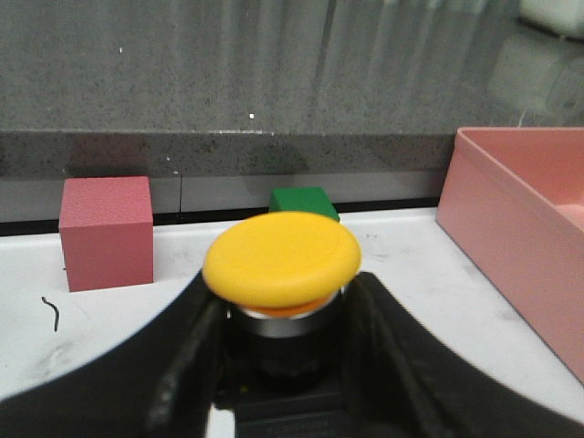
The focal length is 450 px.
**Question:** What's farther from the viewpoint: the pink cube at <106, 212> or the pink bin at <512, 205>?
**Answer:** From the camera's viewpoint, the farther of the pink cube at <106, 212> and the pink bin at <512, 205> is the pink bin.

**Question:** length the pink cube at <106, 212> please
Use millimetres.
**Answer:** From one end to the other, the pink cube at <106, 212> is roughly 83 mm.

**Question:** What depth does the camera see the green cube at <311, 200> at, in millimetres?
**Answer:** The green cube at <311, 200> is at a depth of 392 mm.

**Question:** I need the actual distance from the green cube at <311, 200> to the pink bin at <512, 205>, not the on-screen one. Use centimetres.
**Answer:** The green cube at <311, 200> and the pink bin at <512, 205> are 16.8 cm apart.

